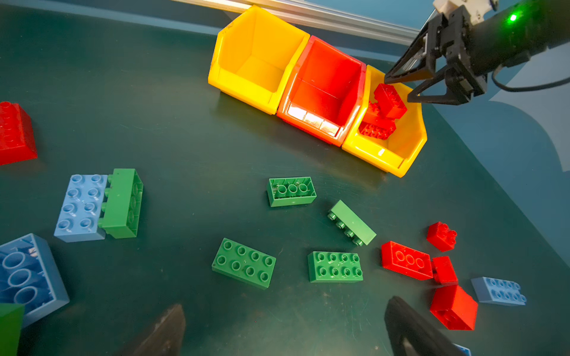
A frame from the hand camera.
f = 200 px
**The gripper needs to line up with the green brick at pixel (240, 262); what side-to-side move does that take (millimeters)? Leave out the unit. Positive means right.**
-41

**Distance between end-effector fingertips and the blue brick at pixel (78, 221) (millimeters)? Leave out the unit.**
218

**What is the depth gap between the gripper fingertips and the green brick at pixel (240, 262), along the approach direction only (millimeters)? Leave out the unit.**
102

